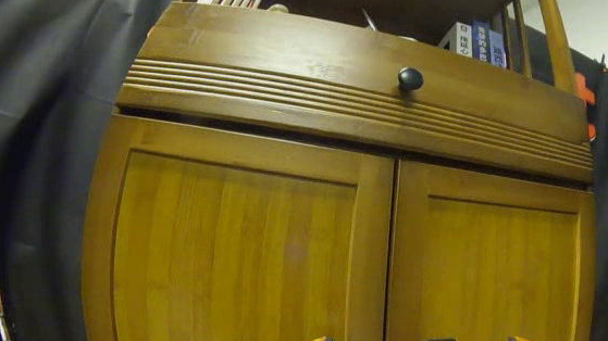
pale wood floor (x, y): Pale wood floor not found
depth reading for the spot at (171, 164) (mm): 282
viewer distance to the spot at (307, 193) (mm): 290
sensor-to-round black drawer knob distance (mm): 308
